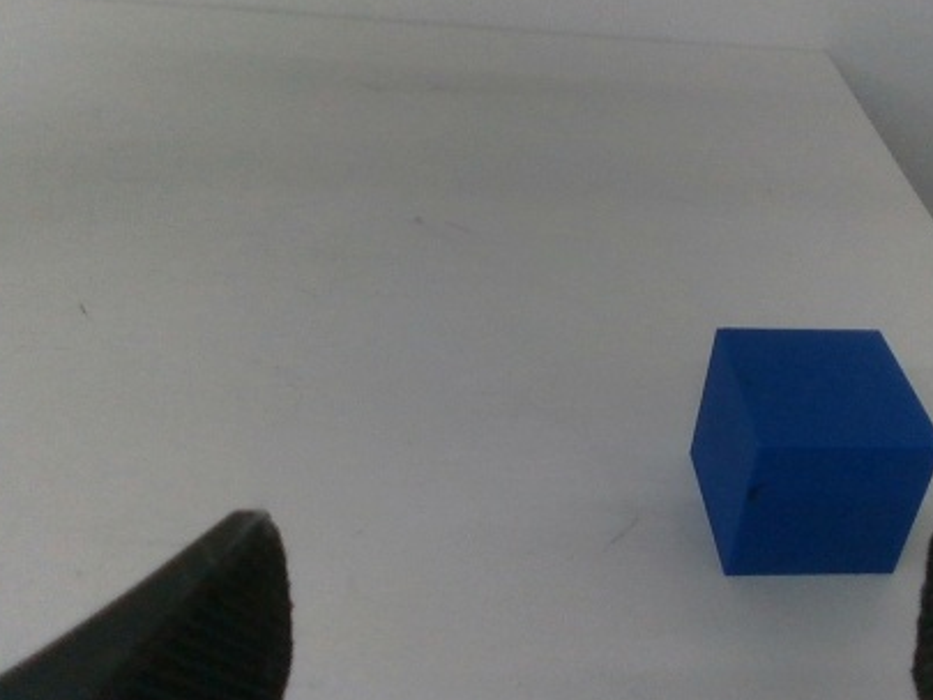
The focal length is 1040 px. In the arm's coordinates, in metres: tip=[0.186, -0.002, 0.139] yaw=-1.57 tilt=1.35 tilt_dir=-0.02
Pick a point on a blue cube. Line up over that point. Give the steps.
Blue cube: pixel (814, 450)
Spot straight below the gripper: below the image
Gap right in the image: about 0.068 m
Gap up in the image: about 0.126 m
Image right, in the arm's axes = (cos(yaw), sin(yaw)) = (cos(-1.57), sin(-1.57)) = (0.001, -1.000)
Image up, in the arm's axes = (-sin(yaw), cos(yaw)) = (1.000, 0.001)
Move = gap right * image right + gap up * image up = 0.068 * (0.001, -1.000) + 0.126 * (1.000, 0.001) = (0.126, -0.068) m
Target = tip + move = (0.186, -0.002) + (0.126, -0.068) = (0.312, -0.070) m
Length of the move = sqrt(0.126^2 + (-0.068)^2) = 0.143 m
Lined up before the move (within 0.02 m)? 0.143 >= 0.02, so no
